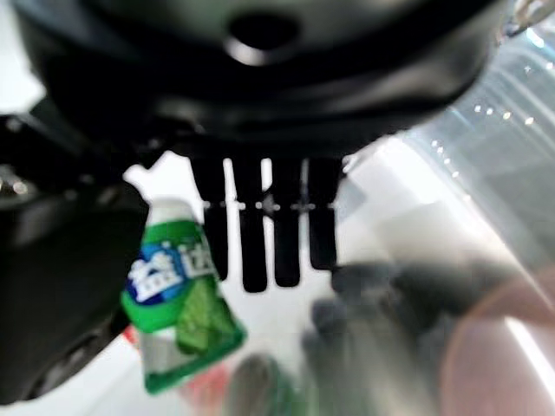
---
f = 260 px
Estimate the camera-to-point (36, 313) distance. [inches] ~2.4 inches.
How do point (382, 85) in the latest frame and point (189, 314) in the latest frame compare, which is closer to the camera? Point (382, 85) in the latest frame.
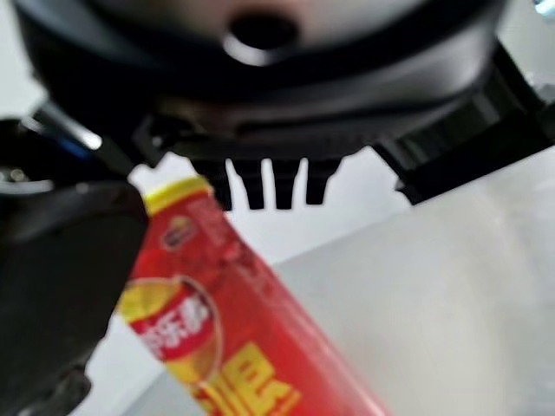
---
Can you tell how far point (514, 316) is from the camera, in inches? ~7.3 inches.
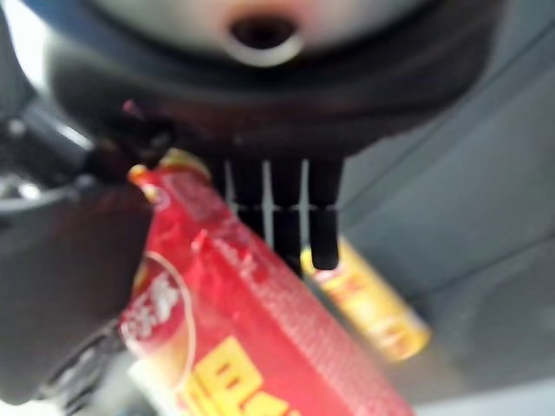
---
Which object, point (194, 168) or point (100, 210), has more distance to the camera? Point (194, 168).
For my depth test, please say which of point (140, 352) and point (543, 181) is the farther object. Point (543, 181).
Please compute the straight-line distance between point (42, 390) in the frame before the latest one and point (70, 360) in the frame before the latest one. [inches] ~0.4 inches.
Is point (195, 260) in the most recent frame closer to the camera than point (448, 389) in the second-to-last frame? Yep.
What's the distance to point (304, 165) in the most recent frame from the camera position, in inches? ~4.3 inches.
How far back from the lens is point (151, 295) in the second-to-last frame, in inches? ~4.1 inches.
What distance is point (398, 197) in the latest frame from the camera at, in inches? ~15.7 inches.
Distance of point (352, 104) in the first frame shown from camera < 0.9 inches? Nope.
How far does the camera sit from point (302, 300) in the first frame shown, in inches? ~8.1 inches.
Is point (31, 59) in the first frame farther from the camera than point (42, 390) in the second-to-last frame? Nope.
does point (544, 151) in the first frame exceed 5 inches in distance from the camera Yep.
